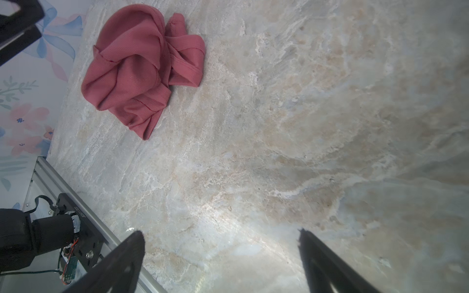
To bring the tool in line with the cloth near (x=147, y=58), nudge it left.
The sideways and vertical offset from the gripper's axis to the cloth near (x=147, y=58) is 4.0 in left and 3.4 in up.
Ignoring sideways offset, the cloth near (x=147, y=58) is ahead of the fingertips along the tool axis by 7.7 in.
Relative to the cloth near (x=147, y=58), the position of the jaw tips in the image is lower.
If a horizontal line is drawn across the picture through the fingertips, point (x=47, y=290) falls below it.
